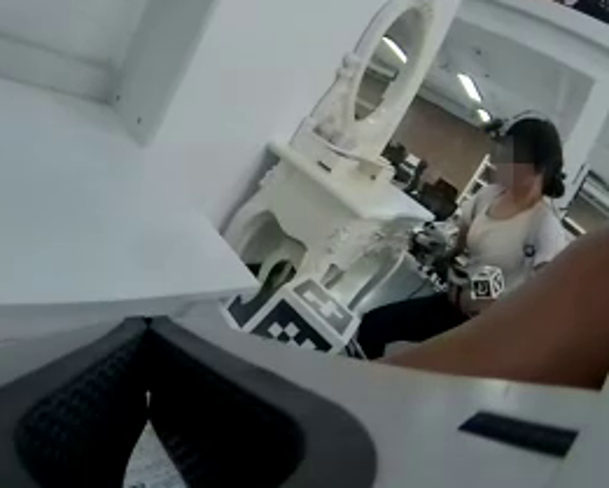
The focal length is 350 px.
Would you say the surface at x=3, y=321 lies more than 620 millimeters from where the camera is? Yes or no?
No
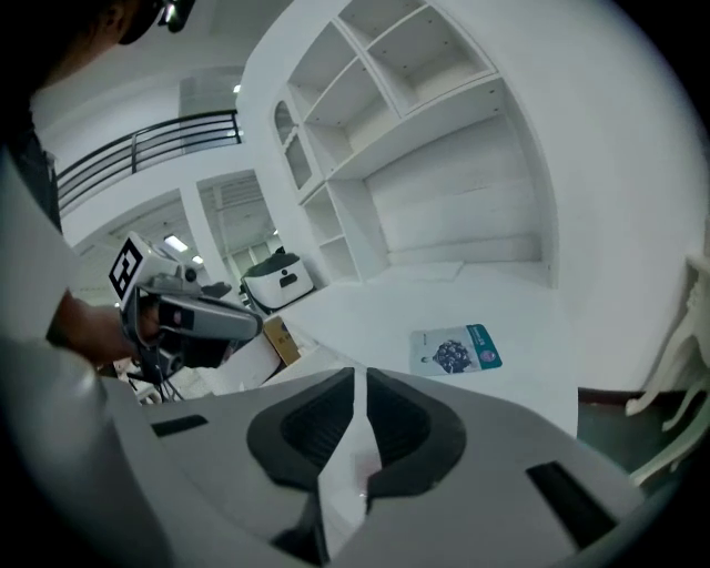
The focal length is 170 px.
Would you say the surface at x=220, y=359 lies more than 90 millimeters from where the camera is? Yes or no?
Yes
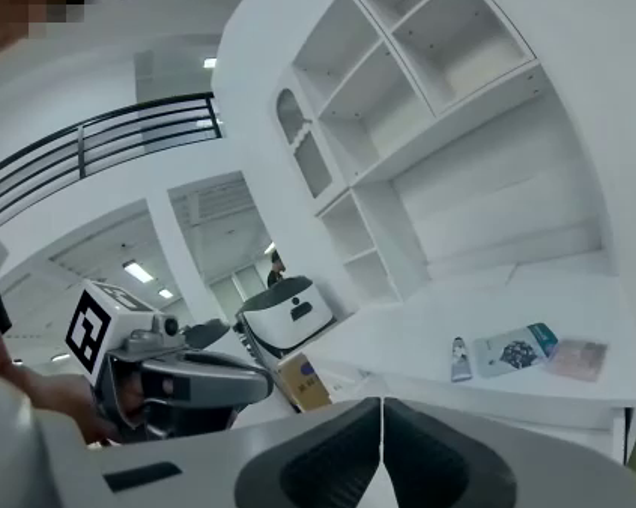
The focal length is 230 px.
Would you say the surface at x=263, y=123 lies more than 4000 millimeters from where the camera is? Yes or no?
No
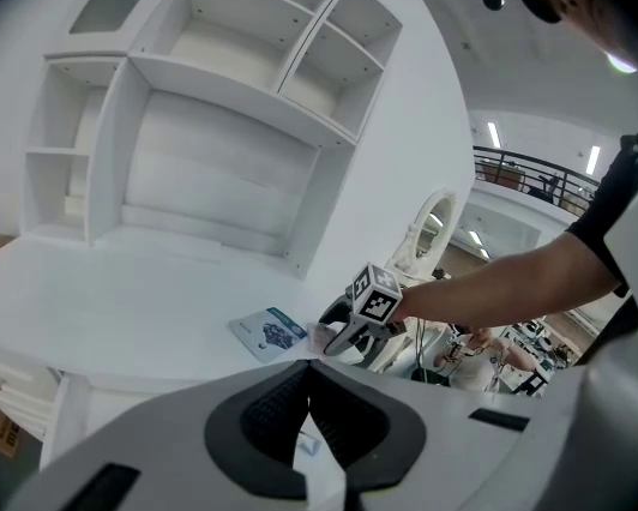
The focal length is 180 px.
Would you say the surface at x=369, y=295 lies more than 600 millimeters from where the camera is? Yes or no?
No
